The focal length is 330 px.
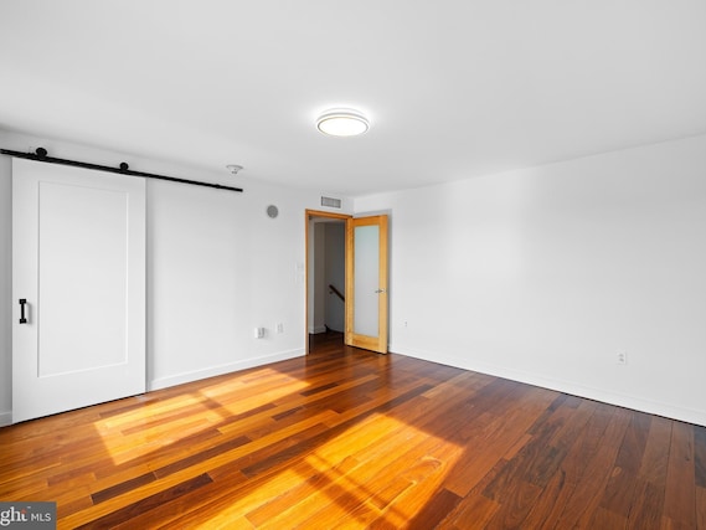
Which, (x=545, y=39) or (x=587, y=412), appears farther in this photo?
(x=587, y=412)

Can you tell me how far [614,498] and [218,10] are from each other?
10.8 ft

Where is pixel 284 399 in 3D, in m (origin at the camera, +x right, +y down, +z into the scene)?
(-0.68, 1.36, 3.43)

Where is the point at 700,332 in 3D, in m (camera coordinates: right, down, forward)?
(3.01, 0.58, 2.76)

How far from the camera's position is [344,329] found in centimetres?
638

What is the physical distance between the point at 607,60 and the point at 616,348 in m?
2.71

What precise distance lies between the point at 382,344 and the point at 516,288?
2168 millimetres

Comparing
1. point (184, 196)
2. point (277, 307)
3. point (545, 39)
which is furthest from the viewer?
point (277, 307)

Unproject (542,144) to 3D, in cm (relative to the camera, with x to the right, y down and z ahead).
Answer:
(177, -112, 303)

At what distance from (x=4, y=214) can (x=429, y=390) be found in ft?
13.9

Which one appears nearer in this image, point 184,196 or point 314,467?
point 314,467

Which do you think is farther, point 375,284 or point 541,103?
point 375,284

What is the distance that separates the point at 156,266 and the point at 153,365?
3.52ft

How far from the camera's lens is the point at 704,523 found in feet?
5.62

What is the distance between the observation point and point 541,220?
12.2 feet

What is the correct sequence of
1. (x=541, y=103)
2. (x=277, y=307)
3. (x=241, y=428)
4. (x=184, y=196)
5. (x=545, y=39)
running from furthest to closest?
1. (x=277, y=307)
2. (x=184, y=196)
3. (x=241, y=428)
4. (x=541, y=103)
5. (x=545, y=39)

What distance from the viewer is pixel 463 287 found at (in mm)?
4413

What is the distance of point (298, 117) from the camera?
2.54m

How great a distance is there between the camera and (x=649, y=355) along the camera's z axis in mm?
3000

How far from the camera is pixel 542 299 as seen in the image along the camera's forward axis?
12.1 ft

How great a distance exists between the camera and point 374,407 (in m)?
3.19

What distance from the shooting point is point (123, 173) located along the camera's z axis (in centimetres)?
346

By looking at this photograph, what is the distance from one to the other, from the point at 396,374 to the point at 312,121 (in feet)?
10.0
